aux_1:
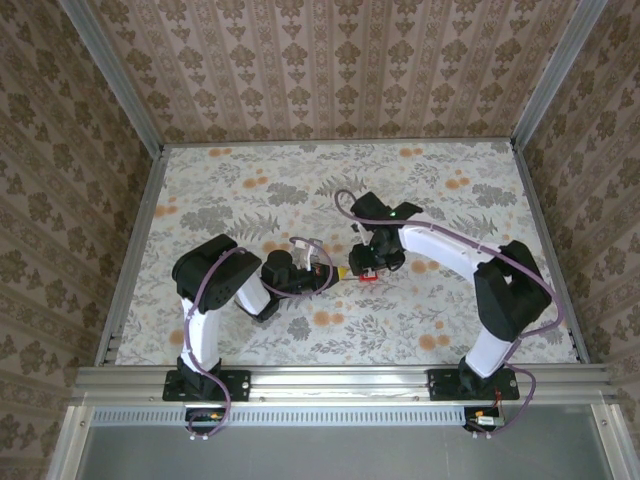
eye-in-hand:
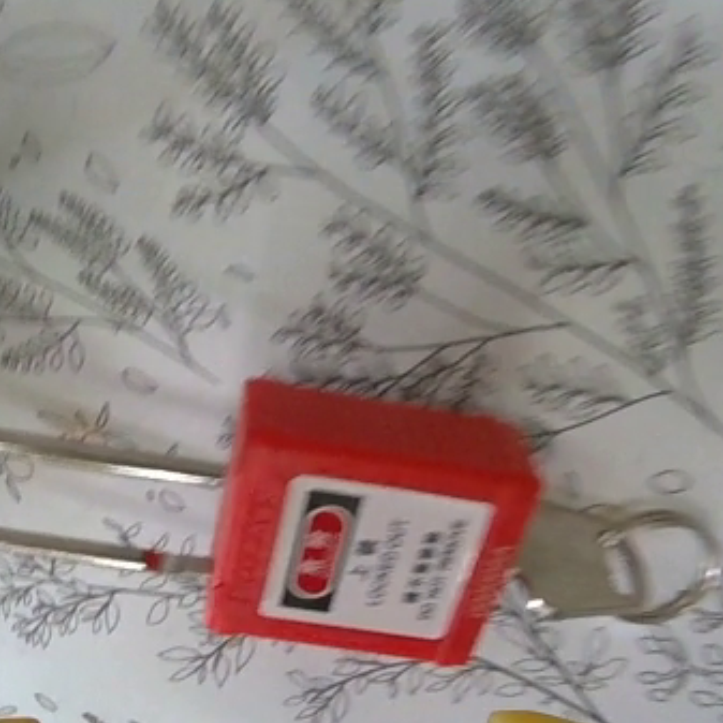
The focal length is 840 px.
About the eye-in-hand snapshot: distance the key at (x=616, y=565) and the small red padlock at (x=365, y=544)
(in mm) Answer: ~53 mm.
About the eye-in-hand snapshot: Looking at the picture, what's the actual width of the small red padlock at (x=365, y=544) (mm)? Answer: ~46 mm.
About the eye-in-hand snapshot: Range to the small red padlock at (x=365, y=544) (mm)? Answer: ~127 mm.
